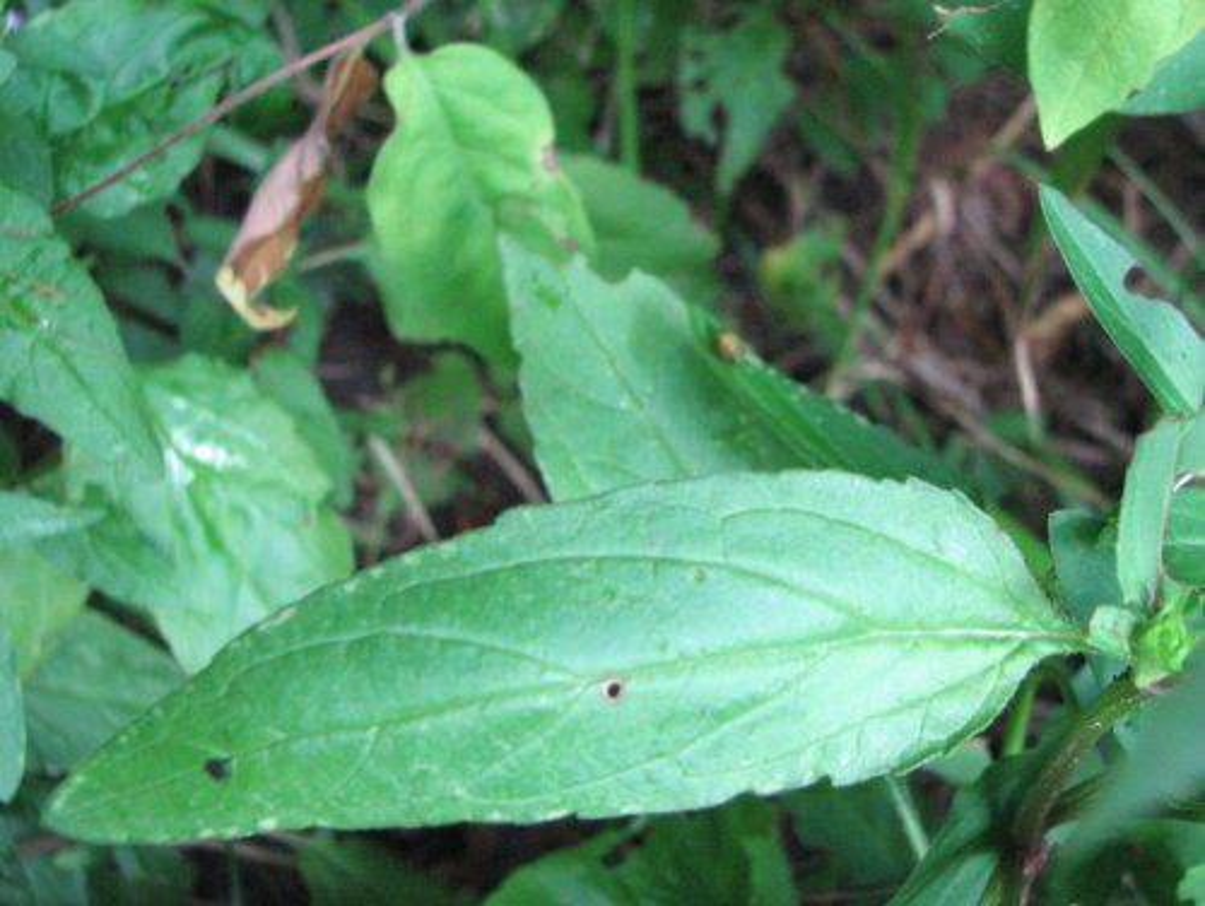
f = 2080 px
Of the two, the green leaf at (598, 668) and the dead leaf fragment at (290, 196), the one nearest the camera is the green leaf.
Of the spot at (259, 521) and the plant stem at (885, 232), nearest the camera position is the spot at (259, 521).
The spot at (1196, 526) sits 6 inches from the camera.
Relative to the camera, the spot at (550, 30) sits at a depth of 10 inches.
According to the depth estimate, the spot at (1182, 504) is 6 inches from the camera.
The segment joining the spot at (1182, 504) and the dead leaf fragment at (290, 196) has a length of 3 inches.
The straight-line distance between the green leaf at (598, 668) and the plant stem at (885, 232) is 5 inches.
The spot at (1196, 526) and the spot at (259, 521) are 3 inches apart.
